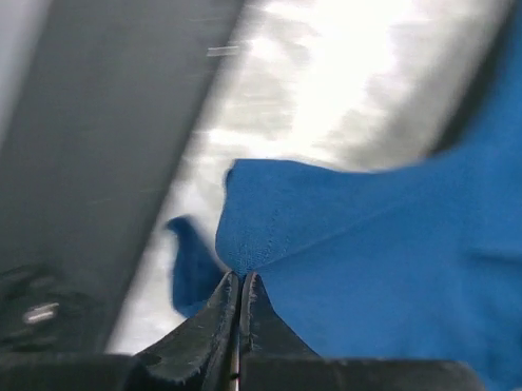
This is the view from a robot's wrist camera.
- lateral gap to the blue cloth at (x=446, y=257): 146 mm to the right.
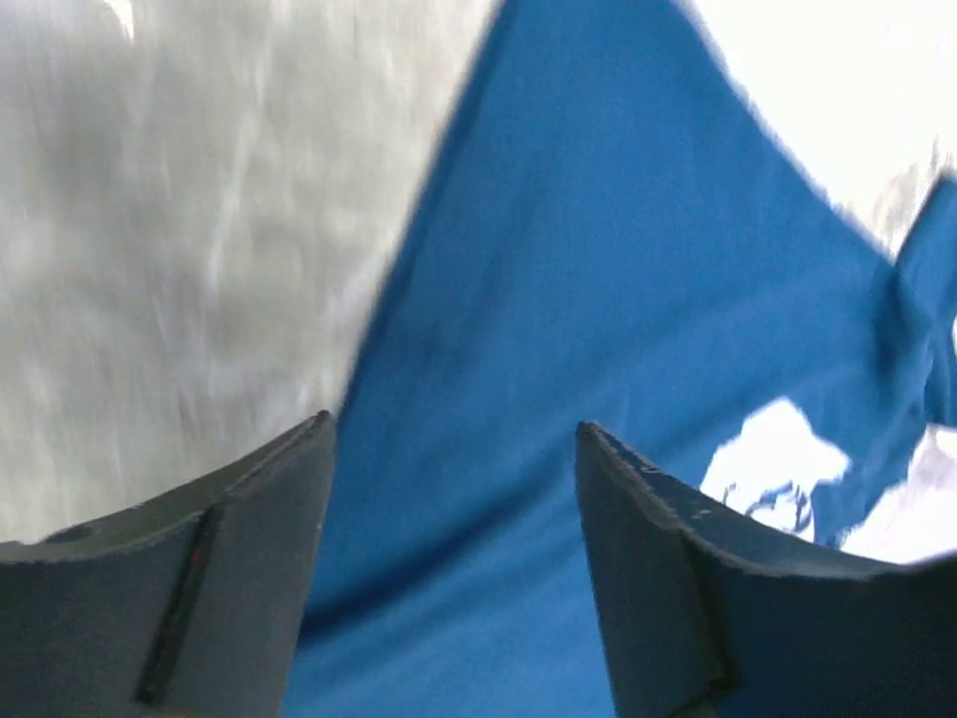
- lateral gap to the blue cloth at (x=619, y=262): 60 mm to the right.
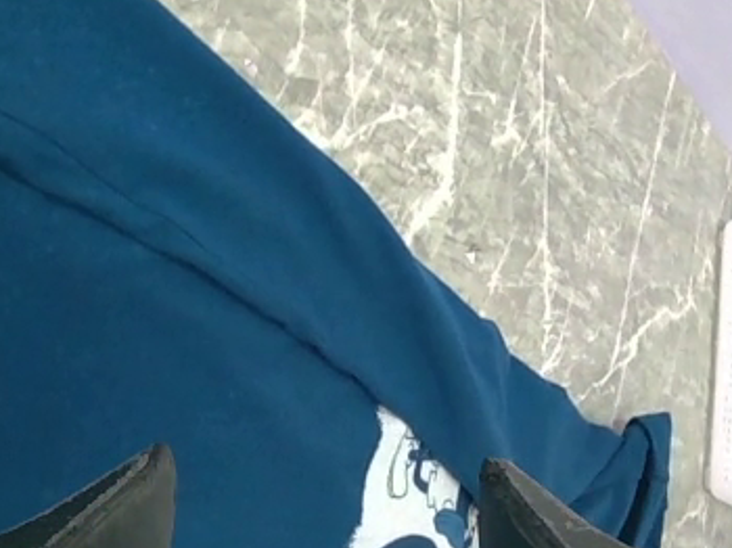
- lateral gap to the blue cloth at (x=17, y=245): 106 mm to the left.
